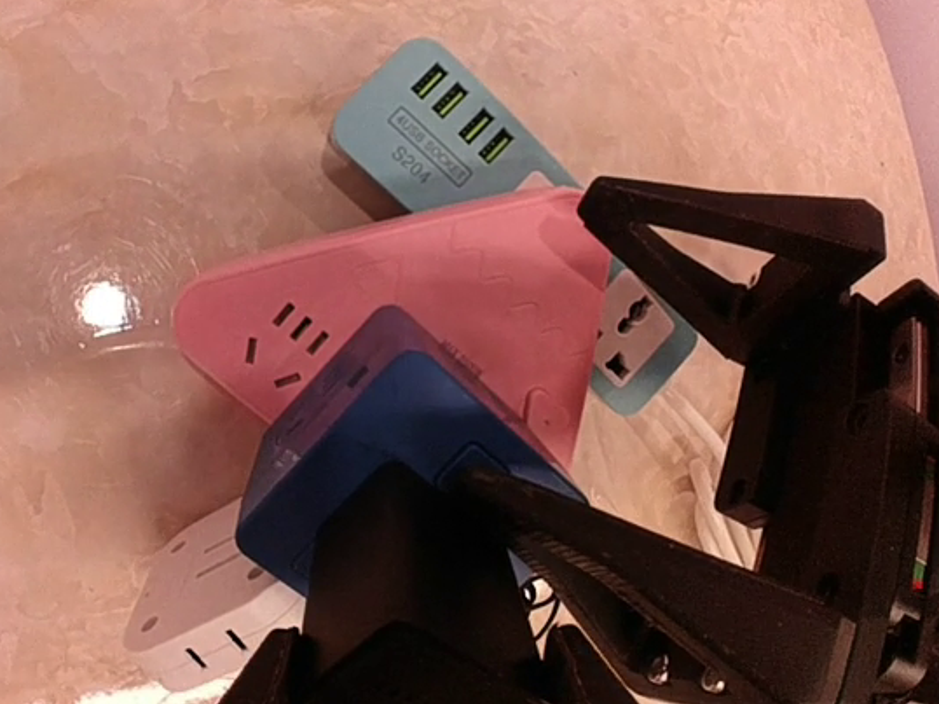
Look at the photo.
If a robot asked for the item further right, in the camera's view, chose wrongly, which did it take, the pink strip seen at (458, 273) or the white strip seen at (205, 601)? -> The white strip.
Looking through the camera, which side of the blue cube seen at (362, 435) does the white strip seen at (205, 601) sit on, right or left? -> Left.
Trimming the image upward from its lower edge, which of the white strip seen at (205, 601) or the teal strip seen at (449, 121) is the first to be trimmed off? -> The white strip.
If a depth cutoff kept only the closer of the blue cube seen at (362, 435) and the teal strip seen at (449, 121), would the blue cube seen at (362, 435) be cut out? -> No.
